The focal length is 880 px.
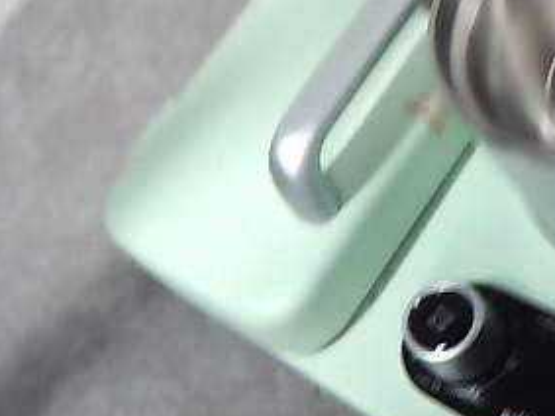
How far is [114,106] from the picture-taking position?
690 mm

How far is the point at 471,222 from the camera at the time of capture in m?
0.370

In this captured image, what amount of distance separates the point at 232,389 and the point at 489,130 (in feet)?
0.789

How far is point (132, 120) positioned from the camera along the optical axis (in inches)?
26.16

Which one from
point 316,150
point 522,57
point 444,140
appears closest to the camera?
point 522,57

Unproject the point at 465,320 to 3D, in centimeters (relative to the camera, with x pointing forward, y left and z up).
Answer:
(32.4, -6.8, -4.1)

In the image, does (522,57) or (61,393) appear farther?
(61,393)

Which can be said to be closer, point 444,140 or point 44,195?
point 444,140

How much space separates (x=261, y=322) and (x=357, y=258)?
48 millimetres

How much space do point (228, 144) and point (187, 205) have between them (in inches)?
1.43

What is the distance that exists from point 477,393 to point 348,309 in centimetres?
6.6

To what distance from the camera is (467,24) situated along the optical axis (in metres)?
0.322

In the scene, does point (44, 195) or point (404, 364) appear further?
point (44, 195)

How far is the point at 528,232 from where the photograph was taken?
353 millimetres

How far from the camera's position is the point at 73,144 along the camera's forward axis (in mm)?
694

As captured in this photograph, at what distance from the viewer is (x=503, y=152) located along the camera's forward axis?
11.07 inches

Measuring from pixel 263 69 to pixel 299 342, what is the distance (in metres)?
0.150

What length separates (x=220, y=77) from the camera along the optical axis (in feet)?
1.534

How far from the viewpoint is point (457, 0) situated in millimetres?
324

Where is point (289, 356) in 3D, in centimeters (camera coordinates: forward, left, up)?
(38.7, -0.5, -6.5)

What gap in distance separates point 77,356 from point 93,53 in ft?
1.004

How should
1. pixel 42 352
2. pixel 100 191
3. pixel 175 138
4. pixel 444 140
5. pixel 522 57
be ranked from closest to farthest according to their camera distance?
pixel 522 57 → pixel 444 140 → pixel 175 138 → pixel 42 352 → pixel 100 191

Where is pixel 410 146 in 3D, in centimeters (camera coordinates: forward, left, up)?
(37.5, -5.6, 2.6)
